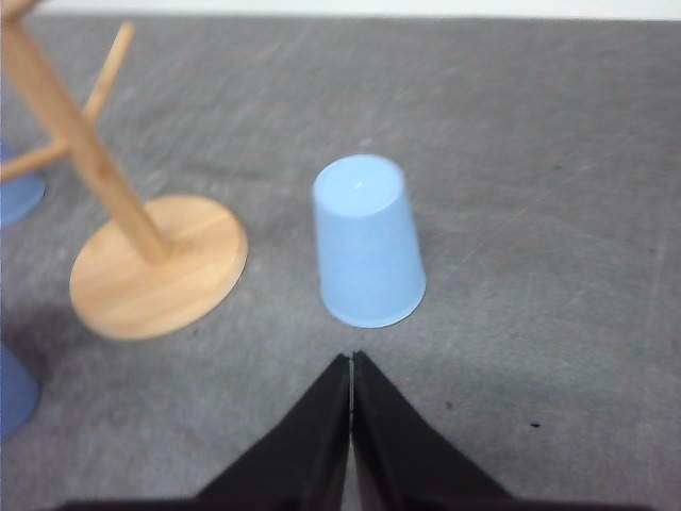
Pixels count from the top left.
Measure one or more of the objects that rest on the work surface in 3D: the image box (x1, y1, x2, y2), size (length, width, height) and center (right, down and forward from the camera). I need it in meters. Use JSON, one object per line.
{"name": "light blue cup", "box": [313, 154, 426, 328], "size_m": [0.067, 0.065, 0.108], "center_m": [0.018, -0.001, 0.332]}

